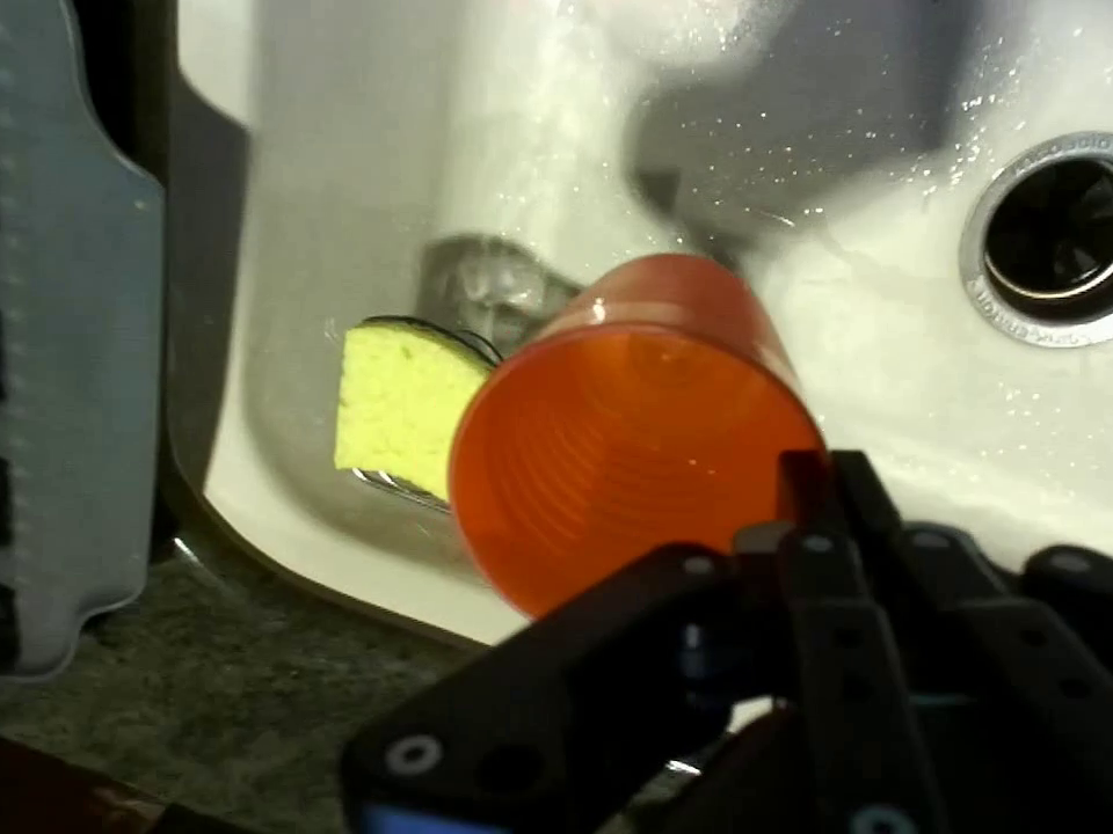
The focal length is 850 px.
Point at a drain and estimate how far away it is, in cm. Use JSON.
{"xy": [1078, 241], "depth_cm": 45.6}
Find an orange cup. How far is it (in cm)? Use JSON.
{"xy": [630, 426], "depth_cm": 23.0}
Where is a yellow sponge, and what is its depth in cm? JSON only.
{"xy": [413, 374], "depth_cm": 34.9}
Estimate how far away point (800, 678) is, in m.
0.091
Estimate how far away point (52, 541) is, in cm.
32.1
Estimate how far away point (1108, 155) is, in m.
0.426
